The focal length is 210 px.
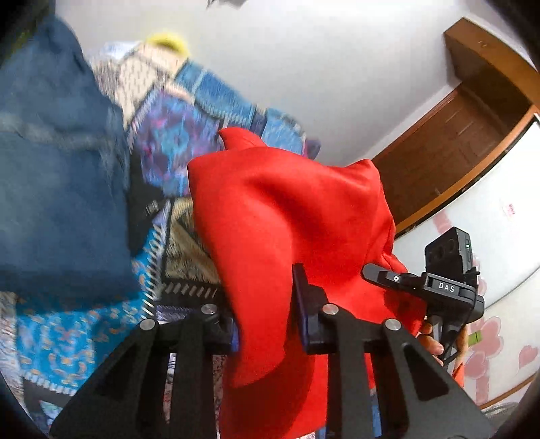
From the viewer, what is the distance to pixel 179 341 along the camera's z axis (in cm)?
5.5

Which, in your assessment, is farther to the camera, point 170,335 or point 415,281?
point 415,281

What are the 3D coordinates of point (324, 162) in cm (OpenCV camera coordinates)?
(54.8, -56.8, 203.0)

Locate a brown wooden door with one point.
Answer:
(449, 152)

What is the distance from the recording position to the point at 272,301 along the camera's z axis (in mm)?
82

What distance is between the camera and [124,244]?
14.3cm

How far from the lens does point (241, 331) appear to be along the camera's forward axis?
7.2cm

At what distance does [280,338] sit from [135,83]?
46.5cm

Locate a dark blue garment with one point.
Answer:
[57, 169]

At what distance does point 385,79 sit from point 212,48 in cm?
131.6

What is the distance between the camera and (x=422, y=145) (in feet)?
4.986

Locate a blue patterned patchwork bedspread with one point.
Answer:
(68,338)

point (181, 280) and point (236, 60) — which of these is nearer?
point (181, 280)

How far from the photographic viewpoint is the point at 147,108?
1.005 feet

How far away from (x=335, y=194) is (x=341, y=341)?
3.31 inches

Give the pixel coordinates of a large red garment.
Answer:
[287,216]

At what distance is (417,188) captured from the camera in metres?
1.544

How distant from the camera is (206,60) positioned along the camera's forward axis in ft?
2.927

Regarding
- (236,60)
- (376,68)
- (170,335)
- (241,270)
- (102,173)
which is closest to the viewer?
(170,335)

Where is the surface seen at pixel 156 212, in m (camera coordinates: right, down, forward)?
(-0.147, -0.007, 0.239)

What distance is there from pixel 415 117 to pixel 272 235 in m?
2.336
